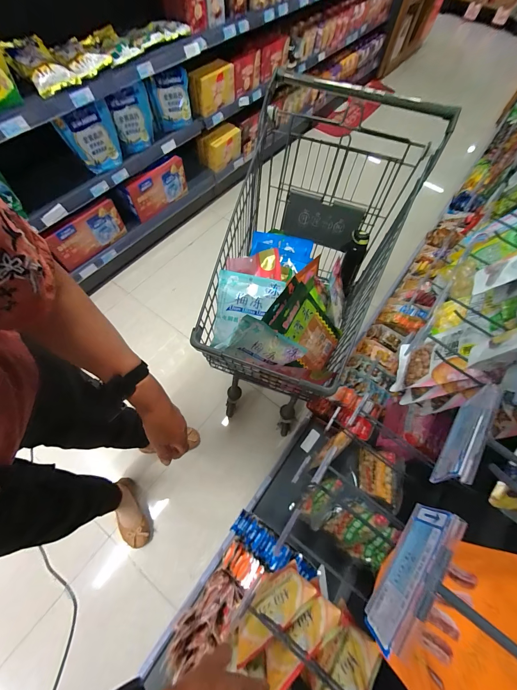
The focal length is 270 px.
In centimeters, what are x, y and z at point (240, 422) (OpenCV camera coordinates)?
(-8.6, 37.4, 127.9)

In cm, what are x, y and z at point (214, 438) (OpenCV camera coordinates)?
(-20.9, 44.5, 126.4)

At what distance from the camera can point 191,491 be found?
1.14m

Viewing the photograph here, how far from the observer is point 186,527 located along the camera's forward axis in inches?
41.17

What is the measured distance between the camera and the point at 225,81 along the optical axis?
1.52 metres

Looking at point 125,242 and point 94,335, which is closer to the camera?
point 94,335

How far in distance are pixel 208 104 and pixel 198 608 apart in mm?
2200

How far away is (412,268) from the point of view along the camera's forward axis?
1.35m

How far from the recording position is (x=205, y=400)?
134.0 cm

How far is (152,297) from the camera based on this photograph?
1546 mm

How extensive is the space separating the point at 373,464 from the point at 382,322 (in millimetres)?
602

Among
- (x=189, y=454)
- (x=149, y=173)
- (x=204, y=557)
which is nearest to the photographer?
(x=204, y=557)

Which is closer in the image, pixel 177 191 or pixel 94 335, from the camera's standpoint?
pixel 94 335

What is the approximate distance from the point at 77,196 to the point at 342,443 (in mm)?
1496

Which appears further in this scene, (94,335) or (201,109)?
(201,109)

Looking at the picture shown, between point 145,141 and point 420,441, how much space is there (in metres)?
1.70

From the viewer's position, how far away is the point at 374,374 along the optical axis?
106.9cm

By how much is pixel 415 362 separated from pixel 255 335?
412 mm

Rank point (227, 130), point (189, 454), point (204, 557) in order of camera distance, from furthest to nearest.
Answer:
point (227, 130)
point (189, 454)
point (204, 557)

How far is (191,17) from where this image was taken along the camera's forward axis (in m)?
1.27

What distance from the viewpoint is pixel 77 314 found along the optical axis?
0.34m

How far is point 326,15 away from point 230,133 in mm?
1118

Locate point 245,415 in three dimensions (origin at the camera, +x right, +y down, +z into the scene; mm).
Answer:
(-60, 337, 1284)
